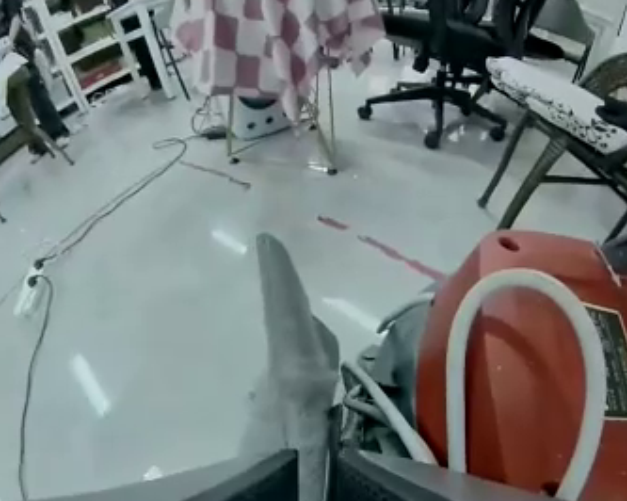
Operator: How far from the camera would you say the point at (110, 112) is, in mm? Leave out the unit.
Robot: 2167
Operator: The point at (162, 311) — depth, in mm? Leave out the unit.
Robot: 645
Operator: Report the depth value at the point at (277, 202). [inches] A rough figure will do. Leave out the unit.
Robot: 35
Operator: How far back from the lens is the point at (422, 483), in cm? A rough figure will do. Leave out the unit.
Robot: 6
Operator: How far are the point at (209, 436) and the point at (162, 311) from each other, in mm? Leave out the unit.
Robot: 335
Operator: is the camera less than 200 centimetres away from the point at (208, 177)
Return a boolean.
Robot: true
